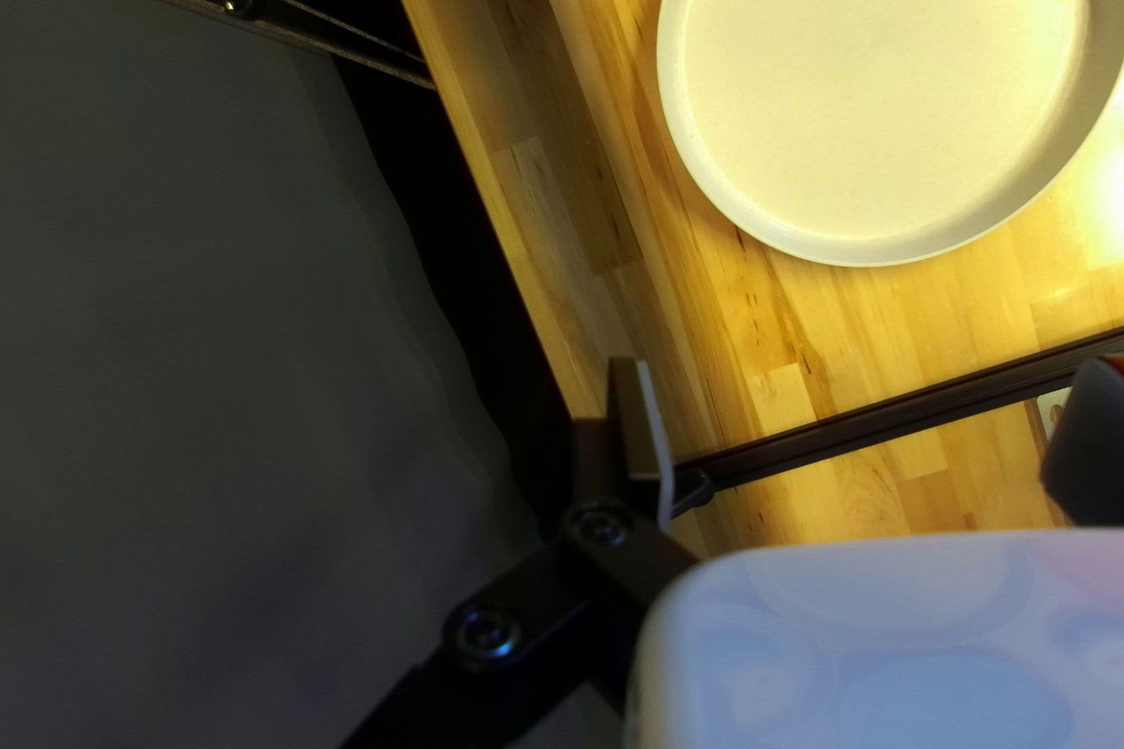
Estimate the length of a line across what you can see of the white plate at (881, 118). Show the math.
Real span ~ 22.5 cm
Edge pixels: (671, 133), (1088, 133)
Span in pixels = 1088 - 671 = 417 px
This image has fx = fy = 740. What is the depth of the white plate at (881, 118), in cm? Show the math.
Depth = focal length * real span / span in pixels = 740 * 22.5 / 417 = 39.9 cm
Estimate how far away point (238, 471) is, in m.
0.408
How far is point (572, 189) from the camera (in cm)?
47.0
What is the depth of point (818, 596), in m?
0.074
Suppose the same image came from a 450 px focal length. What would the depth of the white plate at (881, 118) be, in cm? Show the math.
Depth = focal length * real span / span in pixels = 450 * 22.5 / 417 = 24.3 cm
